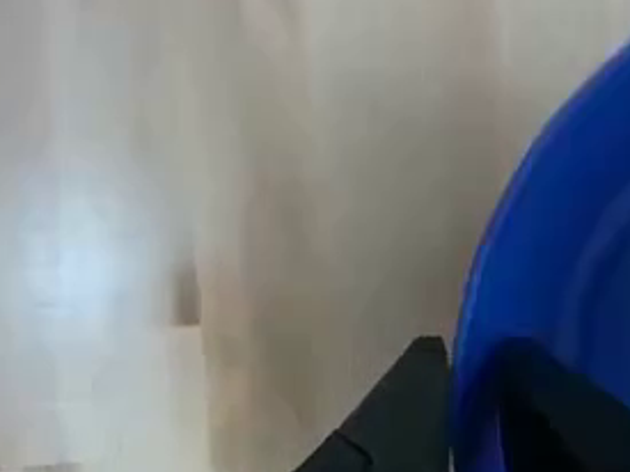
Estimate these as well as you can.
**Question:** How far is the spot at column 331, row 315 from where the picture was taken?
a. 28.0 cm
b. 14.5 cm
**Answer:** a

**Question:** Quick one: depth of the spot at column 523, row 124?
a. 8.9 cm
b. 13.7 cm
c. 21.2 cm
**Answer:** b

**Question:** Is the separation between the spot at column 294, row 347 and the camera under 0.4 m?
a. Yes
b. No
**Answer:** a

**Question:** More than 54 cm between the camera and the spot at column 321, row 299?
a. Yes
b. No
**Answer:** b

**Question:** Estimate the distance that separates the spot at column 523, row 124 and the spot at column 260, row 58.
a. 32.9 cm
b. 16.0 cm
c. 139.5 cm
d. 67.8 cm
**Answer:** b

